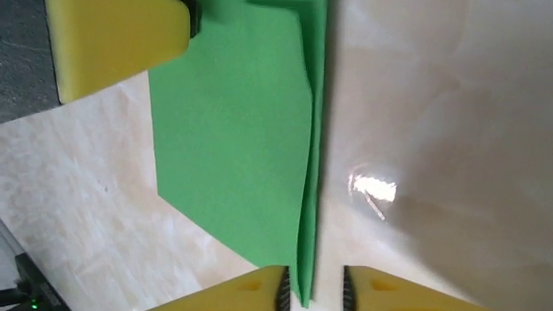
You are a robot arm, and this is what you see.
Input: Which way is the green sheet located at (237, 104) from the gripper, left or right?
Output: left
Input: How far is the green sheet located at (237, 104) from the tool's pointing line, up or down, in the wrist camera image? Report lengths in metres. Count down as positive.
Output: -0.026
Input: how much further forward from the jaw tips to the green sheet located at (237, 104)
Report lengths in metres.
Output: 0.054
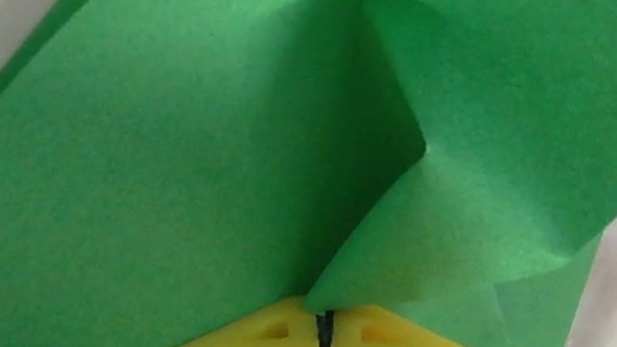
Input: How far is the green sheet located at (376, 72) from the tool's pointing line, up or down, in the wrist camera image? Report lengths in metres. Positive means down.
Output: -0.040
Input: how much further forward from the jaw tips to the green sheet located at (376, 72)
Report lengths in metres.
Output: 0.005
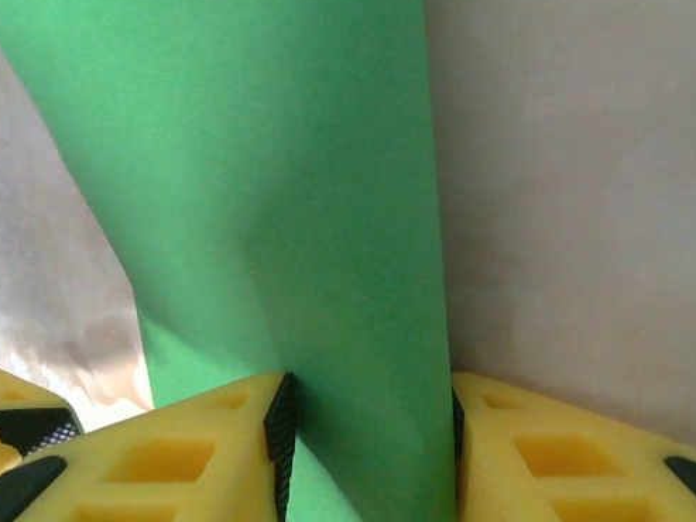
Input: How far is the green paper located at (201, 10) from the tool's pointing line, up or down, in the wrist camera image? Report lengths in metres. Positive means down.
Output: -0.060
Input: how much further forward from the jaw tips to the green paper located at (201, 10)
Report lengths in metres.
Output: 0.023
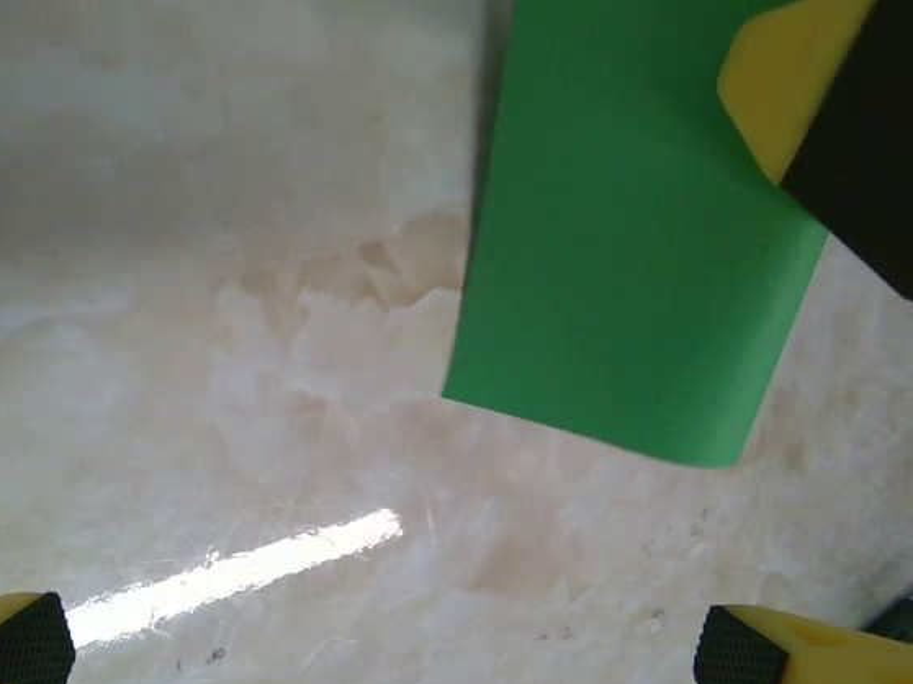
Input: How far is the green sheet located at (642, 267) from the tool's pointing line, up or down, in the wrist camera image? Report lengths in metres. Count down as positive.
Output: -0.028
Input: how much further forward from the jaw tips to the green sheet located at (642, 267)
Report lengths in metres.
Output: 0.100
